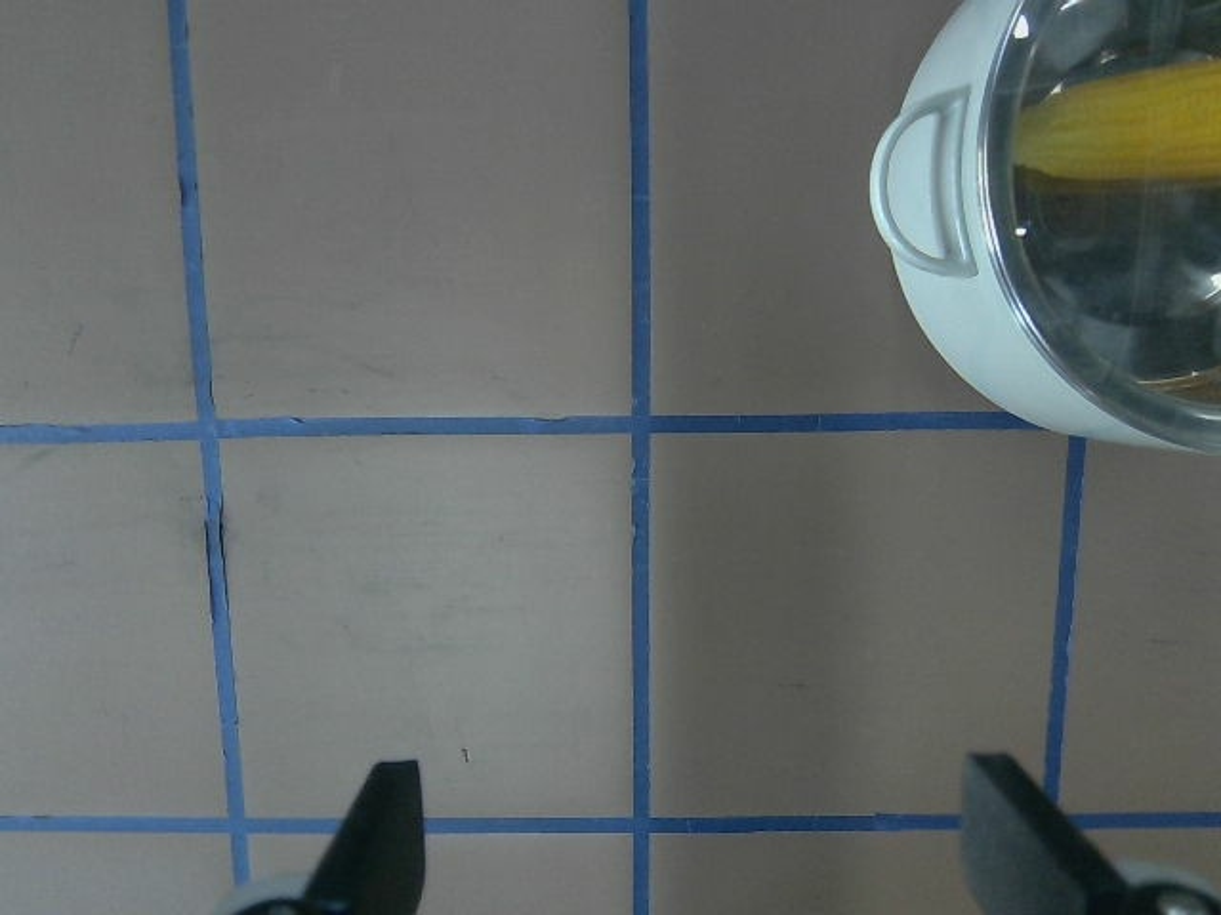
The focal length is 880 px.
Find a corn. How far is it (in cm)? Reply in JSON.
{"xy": [1147, 124], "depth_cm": 37.5}
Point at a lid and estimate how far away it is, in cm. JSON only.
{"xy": [1099, 143], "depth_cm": 38.0}
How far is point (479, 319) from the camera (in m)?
0.48
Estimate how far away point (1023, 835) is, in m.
0.12
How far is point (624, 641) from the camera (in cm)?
50.4
